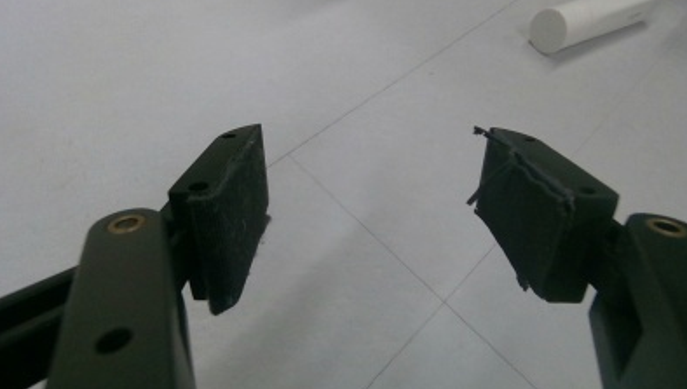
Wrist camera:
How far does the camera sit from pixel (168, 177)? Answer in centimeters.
About 16.5 centimeters from the camera.
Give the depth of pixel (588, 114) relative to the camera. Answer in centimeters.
Roughly 19.7 centimeters.
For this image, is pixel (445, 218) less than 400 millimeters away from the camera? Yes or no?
yes
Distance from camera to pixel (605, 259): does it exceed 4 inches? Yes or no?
no
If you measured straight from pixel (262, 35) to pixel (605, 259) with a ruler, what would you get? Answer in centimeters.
The distance is about 20.3 centimeters.
